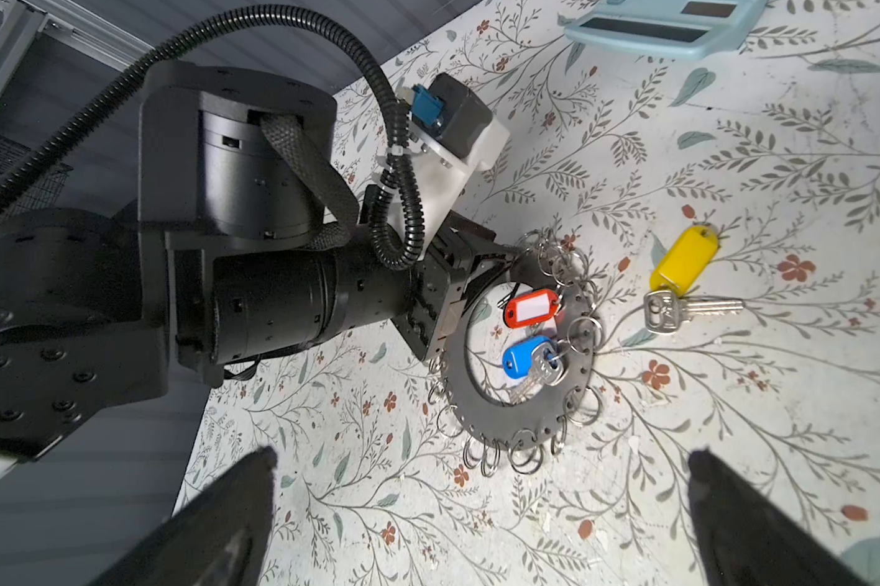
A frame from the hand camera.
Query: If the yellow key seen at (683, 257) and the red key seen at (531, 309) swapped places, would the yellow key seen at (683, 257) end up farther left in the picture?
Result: yes
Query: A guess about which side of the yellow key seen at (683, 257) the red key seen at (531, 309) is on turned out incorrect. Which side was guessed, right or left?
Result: right
